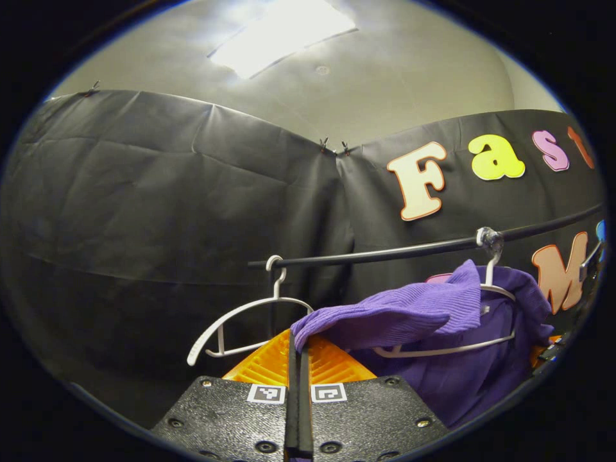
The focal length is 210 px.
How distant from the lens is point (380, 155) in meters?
0.93

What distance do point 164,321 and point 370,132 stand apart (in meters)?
1.33

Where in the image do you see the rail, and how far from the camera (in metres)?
(389, 253), 0.273 metres

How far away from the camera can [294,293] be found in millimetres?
613

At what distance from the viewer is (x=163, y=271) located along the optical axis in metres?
0.35

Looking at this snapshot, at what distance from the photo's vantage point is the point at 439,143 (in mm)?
677

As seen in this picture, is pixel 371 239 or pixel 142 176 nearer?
pixel 142 176

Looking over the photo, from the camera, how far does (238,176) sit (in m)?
0.58

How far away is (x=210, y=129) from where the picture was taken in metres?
0.55

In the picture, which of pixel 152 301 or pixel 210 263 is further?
pixel 210 263

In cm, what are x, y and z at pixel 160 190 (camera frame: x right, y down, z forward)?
(-34.8, -11.1, 39.0)

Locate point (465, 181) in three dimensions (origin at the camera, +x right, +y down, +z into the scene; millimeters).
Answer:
(580, -209, 571)

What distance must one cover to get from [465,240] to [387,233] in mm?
566

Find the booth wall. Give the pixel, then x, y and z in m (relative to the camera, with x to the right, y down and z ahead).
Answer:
(145, 212), at (-0.361, -0.051, 0.352)

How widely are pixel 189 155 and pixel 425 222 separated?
0.81 m

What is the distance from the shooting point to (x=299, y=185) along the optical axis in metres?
0.78

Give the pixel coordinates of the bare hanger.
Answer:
(248, 321)

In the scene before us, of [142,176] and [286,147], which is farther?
[286,147]

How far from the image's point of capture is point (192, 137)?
1.609ft

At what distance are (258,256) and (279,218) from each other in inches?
6.61
